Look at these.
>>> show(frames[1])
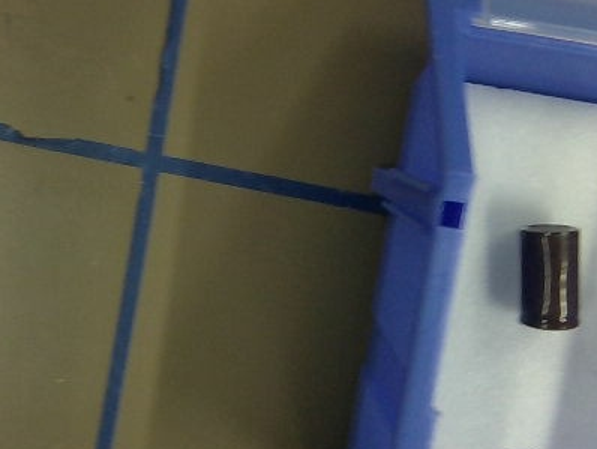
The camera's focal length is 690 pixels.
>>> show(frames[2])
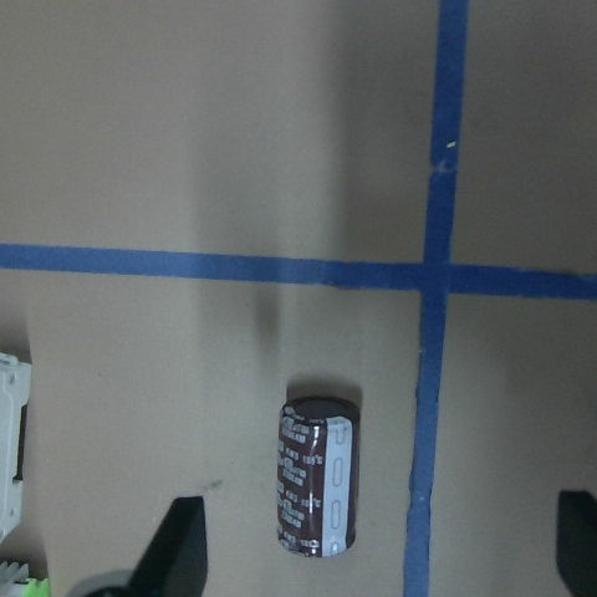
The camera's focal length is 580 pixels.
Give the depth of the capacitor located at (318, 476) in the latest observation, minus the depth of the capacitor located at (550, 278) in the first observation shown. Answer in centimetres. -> -18.1 cm.
